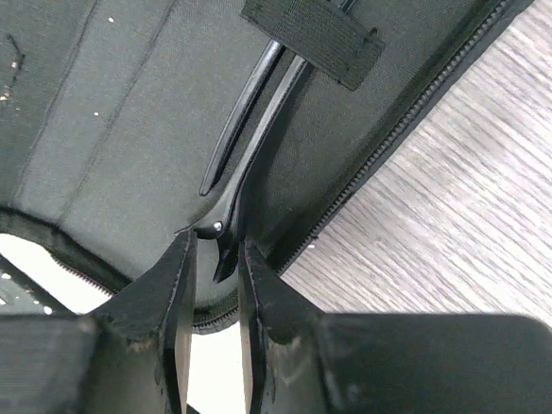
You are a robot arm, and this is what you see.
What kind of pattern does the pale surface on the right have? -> It has a streaky, wood-grain-like pattern.
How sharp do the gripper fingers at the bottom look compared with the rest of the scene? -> Blurrier, slightly out of focus
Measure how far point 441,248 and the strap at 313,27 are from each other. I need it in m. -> Around 0.086 m
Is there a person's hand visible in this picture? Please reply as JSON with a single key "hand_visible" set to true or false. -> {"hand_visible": false}
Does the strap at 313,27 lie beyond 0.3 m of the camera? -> No
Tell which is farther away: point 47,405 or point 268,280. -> Point 268,280
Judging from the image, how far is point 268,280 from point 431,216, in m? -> Around 0.071 m
